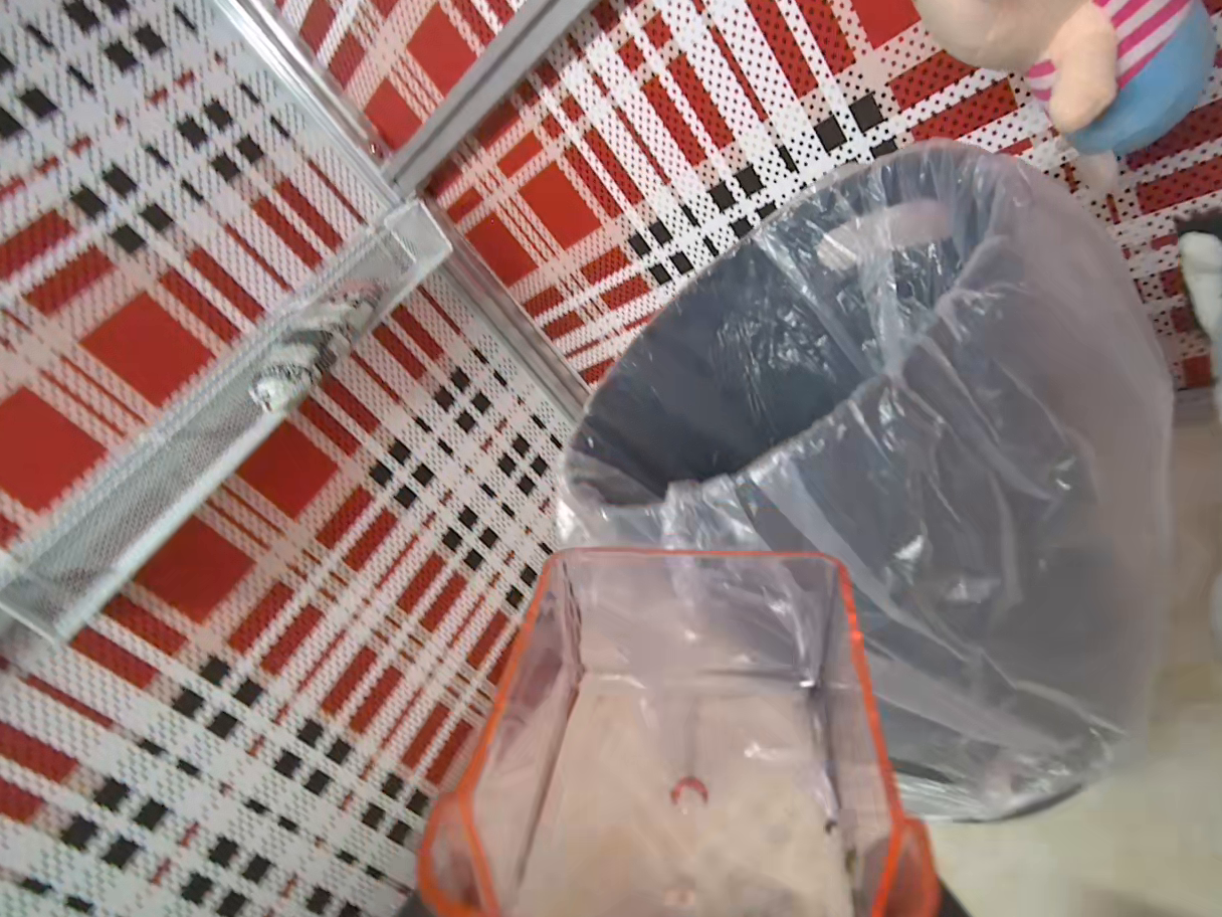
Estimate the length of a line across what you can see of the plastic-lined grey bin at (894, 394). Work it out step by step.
Real span ~ 28.5 cm
Edge pixels: (699, 276), (1161, 635)
Apparent span = sqrt((1161 - 699)**2 + (635 - 276)**2) = 585 px
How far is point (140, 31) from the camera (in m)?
0.613
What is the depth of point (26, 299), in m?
0.547
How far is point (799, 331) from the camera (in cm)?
39.8
